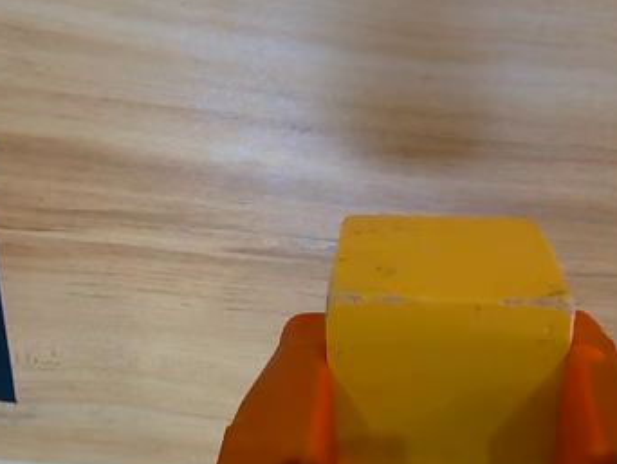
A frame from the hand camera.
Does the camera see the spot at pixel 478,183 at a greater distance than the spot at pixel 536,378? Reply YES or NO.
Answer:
YES.
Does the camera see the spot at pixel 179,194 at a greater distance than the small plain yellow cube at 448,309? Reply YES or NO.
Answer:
YES.
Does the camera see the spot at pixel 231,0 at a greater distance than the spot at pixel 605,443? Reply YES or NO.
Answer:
YES.
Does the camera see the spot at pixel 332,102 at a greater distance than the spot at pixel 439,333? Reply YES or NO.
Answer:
YES.
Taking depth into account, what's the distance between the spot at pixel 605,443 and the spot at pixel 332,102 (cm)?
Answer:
13.5 cm.
